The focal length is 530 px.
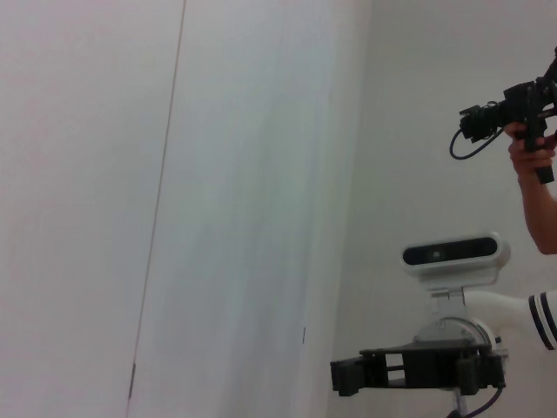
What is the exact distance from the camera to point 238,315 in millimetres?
956

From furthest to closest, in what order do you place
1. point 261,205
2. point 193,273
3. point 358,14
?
point 358,14, point 261,205, point 193,273

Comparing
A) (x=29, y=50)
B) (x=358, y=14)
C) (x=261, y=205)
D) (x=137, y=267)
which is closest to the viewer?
(x=29, y=50)

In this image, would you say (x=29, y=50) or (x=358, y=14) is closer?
(x=29, y=50)

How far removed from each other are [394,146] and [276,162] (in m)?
0.706

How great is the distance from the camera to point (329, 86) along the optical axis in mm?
1350

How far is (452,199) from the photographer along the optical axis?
1.580 metres

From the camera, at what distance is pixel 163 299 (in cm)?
71.8

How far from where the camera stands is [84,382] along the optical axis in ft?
1.936

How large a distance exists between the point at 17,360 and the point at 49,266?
0.090 m

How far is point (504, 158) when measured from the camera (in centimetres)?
155.0

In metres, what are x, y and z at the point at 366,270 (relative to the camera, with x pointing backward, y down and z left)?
(-1.636, 0.182, -0.290)

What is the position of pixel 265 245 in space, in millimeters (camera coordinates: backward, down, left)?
(-1042, 66, 14)

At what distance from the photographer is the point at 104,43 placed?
1.878 ft

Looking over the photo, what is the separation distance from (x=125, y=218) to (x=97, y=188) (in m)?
0.061

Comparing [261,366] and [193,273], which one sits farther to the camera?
[261,366]

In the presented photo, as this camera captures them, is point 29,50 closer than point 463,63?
Yes

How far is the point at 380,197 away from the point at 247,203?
0.798 meters

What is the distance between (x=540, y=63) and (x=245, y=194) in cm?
110.1

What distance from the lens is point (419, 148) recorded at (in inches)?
64.01

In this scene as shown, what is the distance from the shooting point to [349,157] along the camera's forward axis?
1610 millimetres

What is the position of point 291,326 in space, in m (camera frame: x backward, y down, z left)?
(-1.238, 0.270, -0.042)

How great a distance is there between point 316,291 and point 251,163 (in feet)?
1.879
